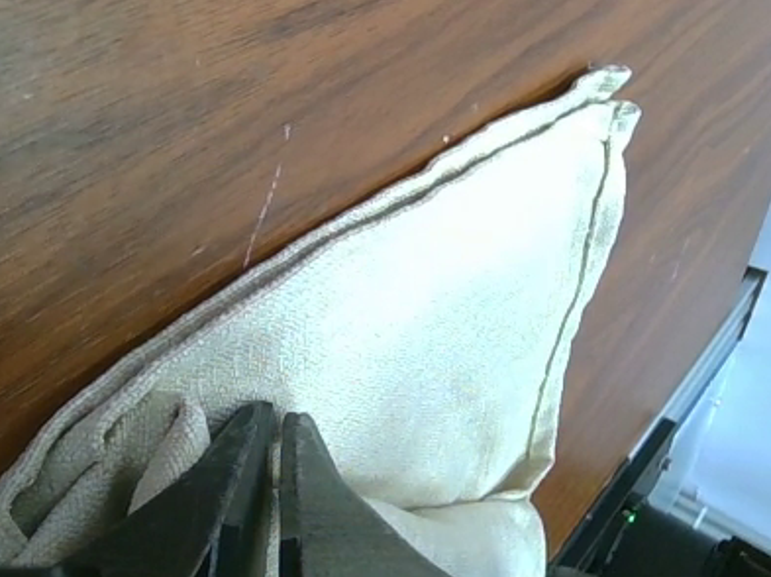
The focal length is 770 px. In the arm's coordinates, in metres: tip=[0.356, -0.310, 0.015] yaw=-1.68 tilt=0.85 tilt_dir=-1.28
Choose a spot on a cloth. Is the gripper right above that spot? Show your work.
Cloth: pixel (414, 324)
Spot straight below the gripper: (256, 411)
Gap right in the picture ≈ 0.054 m
Gap up in the picture ≈ -0.006 m, after correcting for the viewing angle (in raw pixels, the point is above the landing spot)
Picture right, in the arm's axes = (cos(yaw), sin(yaw)) = (cos(-1.68), sin(-1.68)) = (-0.109, -0.994)
Picture up, in the arm's axes = (-sin(yaw), cos(yaw)) = (0.994, -0.109)
Move = gap right · picture right + gap up · picture up = 0.054 · (-0.109, -0.994) + (-0.006) · (0.994, -0.109) = (-0.012, -0.053) m
New position = tip + move = (0.356, -0.310) + (-0.012, -0.053) = (0.344, -0.363) m
Distance to move = √((-0.012)² + (-0.053)²) = 0.054 m
Lined up (within 0.02 m)? 0.054 ≥ 0.02, so no
